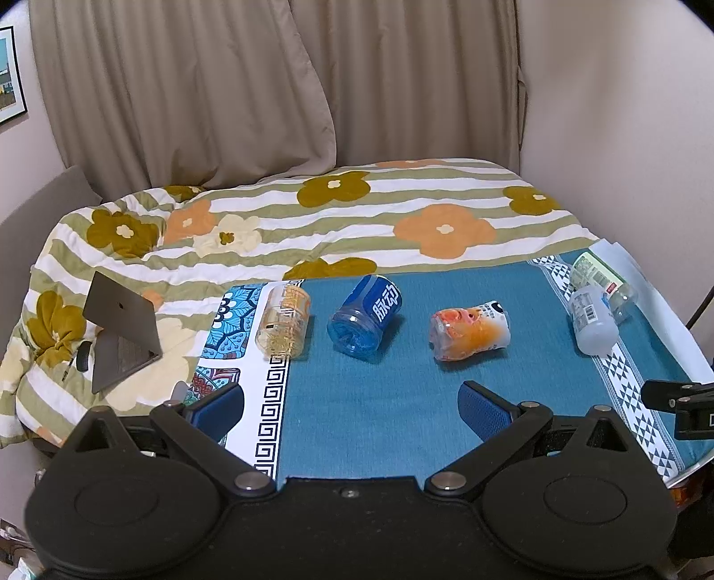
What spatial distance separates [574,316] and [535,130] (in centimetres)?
121.0

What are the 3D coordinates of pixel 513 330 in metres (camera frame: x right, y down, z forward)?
(0.213, 0.028, 0.398)

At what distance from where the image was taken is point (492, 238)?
2.801 feet

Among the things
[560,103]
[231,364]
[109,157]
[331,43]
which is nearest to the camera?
[231,364]

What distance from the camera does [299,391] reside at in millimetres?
373

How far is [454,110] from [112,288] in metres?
1.495

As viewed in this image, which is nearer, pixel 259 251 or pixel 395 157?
pixel 259 251

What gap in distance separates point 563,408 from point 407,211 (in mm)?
805

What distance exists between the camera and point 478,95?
1208 millimetres

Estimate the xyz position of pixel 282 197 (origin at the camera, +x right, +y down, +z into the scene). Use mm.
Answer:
(-246, -406, 1142)

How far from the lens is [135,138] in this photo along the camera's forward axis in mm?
1176

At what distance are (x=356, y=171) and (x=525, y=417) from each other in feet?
4.115

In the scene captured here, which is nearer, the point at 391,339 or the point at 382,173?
the point at 391,339

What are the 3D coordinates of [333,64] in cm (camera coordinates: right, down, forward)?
(-7.1, -100.6, 109.8)

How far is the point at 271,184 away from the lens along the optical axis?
122.5 centimetres

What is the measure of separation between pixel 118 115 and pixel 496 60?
67.90 inches

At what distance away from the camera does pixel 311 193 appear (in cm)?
113.2

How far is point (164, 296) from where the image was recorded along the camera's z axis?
2.854ft

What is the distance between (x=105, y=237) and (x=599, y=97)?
5.801 ft

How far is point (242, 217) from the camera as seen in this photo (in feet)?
3.614

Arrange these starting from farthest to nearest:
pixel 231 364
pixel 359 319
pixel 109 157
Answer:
1. pixel 109 157
2. pixel 231 364
3. pixel 359 319

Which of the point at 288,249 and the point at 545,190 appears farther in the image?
the point at 545,190

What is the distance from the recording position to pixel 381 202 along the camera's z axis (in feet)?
3.406
